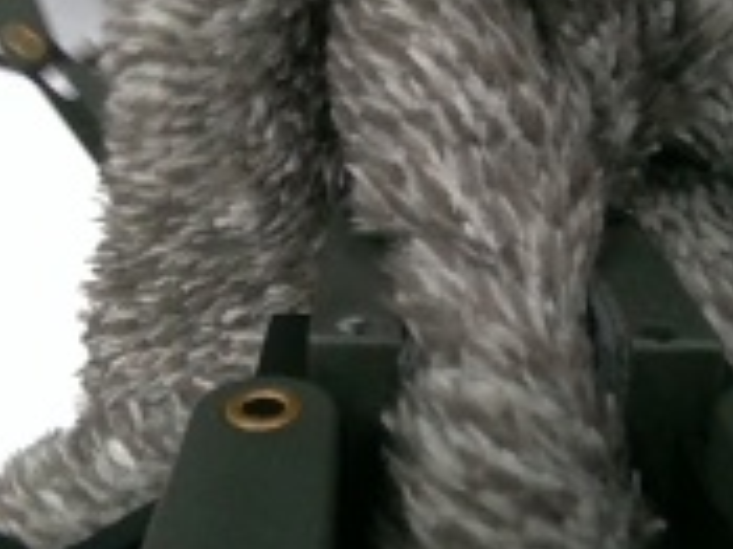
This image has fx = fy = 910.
A straight line from the surface at (634,396) to the surface at (219,249) would be 0.048 m long.
A straight line from the surface at (186,157) to the surface at (274,18) would be 0.018 m long.
A straight line from the surface at (408,328) to the surface at (94,421) would be 0.038 m long.
